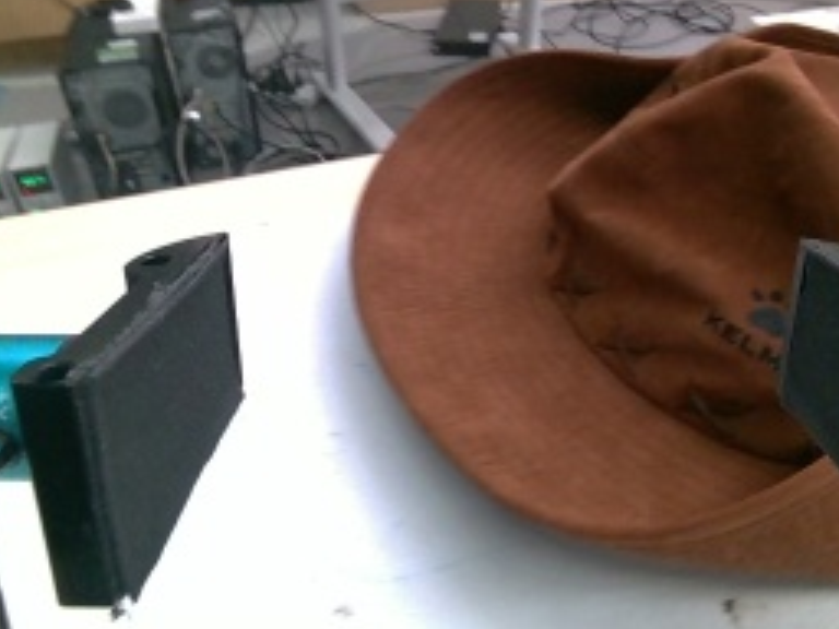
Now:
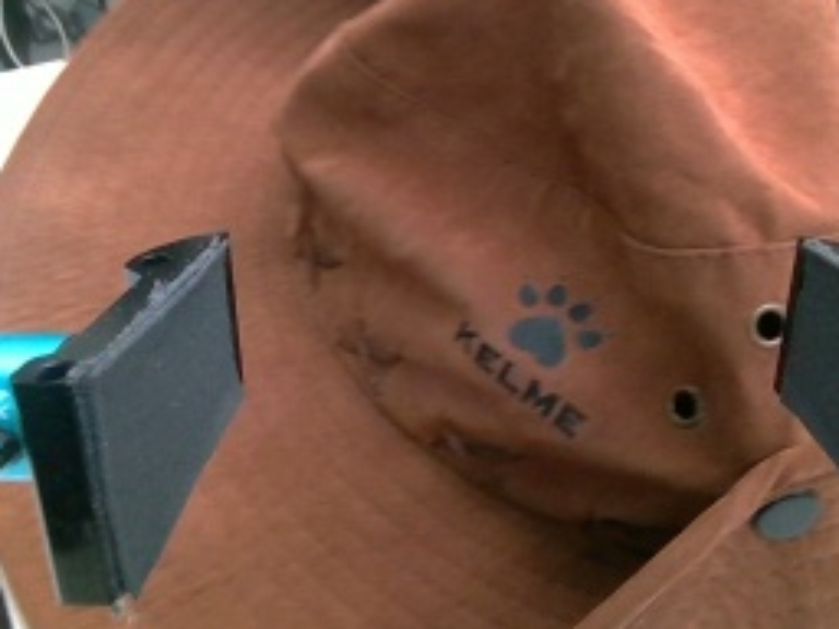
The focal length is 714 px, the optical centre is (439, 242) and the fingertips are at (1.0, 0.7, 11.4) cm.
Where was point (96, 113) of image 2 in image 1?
[404, 187]
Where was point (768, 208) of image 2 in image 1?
out of view
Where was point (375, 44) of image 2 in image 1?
[646, 136]
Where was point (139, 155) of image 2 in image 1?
[434, 217]
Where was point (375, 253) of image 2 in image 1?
[639, 272]
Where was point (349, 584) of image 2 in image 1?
[632, 486]
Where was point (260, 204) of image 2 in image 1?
[521, 255]
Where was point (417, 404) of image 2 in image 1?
[668, 377]
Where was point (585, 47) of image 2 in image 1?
[799, 135]
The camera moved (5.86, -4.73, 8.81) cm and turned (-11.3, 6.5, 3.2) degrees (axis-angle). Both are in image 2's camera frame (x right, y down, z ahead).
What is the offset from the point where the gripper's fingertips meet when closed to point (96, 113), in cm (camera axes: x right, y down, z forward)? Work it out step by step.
In image 1: (404, 187)
Lens distortion: small
Without the rotation = (404, 187) rotated by (11.3, -6.5, -3.2) degrees = (312, 44)
Shift in x = 312 - 96 = 216 px
Pixels from centre = 312 - 439 = -127 px
Depth = (focal length * move right - pixels from centre * move ahead) / shift = (714 * 5.86 - (-127) * 8.81) / 216 = (4184.04 - (-1118.87)) / 216 = 5302.91 / 216 = 24.6 cm
Right of the camera: about -11.9 cm
Down from the camera: about -4.5 cm
From the fingertips = (right, down, depth) - fingertips = (-11.9, -4.5, 24.6) - (1.0, 0.7, 11.4) = (-12.9, -5.2, 13.2) cm
If I closed now, would that point be between the fingertips? no
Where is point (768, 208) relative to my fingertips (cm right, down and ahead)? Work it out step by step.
In image 1: out of view, so can't triangulate
Depth by eye: about 12.9 cm
Right of the camera = (x - centre x) * depth / focal length = (768 - 439) * 12.9 / 714 = 5.9 cm
Down from the camera = (y - centre y) * depth / focal length = (208 - 242) * 12.9 / 714 = -0.6 cm
From the fingertips = (right, down, depth) - fingertips = (5.9, -0.6, 12.9) - (1.0, 0.7, 11.4) = (4.9, -1.3, 1.5) cm
If I closed now, would that point be between the fingertips? no
